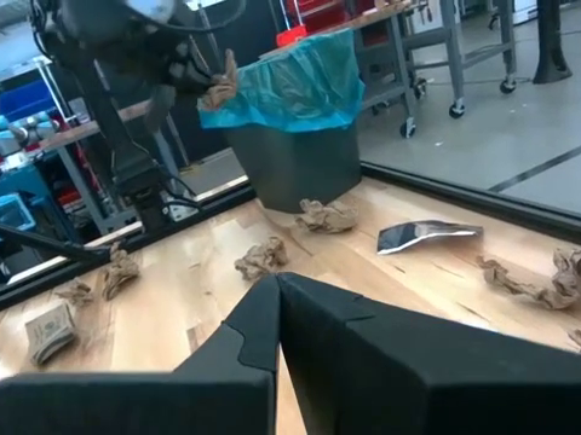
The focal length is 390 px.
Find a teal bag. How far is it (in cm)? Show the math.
Pixel: (301, 86)
Opposite edges: (273, 56), (287, 130)
Span in the image = sqrt((287 - 273)^2 + (130 - 56)^2) = 75 px
Physical span: about 10.3 cm
Depth = focal length * physical span / span in the image = 390 * 10.3 / 75 = 53.6 cm
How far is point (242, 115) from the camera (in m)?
0.57
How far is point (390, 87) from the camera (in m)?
3.33
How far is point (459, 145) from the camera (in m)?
2.68
